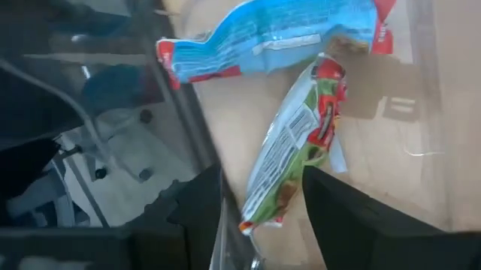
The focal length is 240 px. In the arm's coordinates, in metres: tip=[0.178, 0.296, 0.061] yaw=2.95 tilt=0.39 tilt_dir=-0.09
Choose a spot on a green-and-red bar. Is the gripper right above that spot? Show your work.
Green-and-red bar: at (297, 146)
Spot straight below the gripper: (278, 150)
Error right in the image ≈ 0.009 m
Error up in the image ≈ 0.004 m
Image right, in the arm's axes = (cos(yaw), sin(yaw)) = (cos(2.95), sin(2.95)) = (-0.982, 0.190)
Image up, in the arm's axes = (-sin(yaw), cos(yaw)) = (-0.190, -0.982)
Move = error right * image right + error up * image up = 0.009 * (-0.982, 0.190) + 0.004 * (-0.190, -0.982) = (-0.010, -0.002) m
Goal = tip + move = (0.178, 0.296) + (-0.010, -0.002) = (0.168, 0.294) m
Length of the move = sqrt((-0.010)^2 + (-0.002)^2) = 0.010 m
Lined up (within 0.02 m)? 0.010 < 0.02, so yes
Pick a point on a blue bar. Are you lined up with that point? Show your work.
Blue bar: at (274, 34)
Spot straight below the gripper: (278, 150)
Error right in the image ≈ -0.008 m
Error up in the image ≈ 0.058 m
Image right, in the arm's axes = (cos(yaw), sin(yaw)) = (cos(2.95), sin(2.95)) = (-0.982, 0.190)
Image up, in the arm's axes = (-sin(yaw), cos(yaw)) = (-0.190, -0.982)
Move = error right * image right + error up * image up = -0.008 * (-0.982, 0.190) + 0.058 * (-0.190, -0.982) = (-0.003, -0.058) m
Goal = tip + move = (0.178, 0.296) + (-0.003, -0.058) = (0.175, 0.238) m
Length of the move = sqrt((-0.003)^2 + (-0.058)^2) = 0.058 m
Lined up (within 0.02 m)? 0.058 >= 0.02, so no
